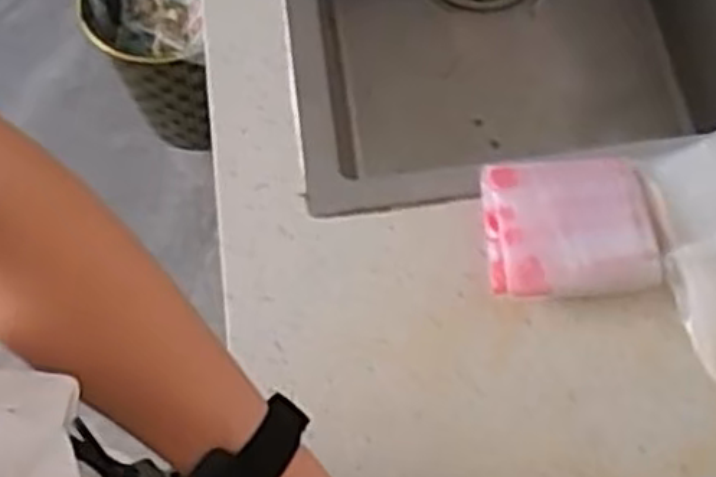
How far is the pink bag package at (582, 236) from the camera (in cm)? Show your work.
Opposite edges: (482, 227), (656, 227)
Physical span ≈ 10.9 cm
Span in pixels = 656 - 482 = 174 px
Focal length ≈ 970 px
Distance = focal length · physical span / span in pixels = 970 · 10.9 / 174 = 60.8 cm
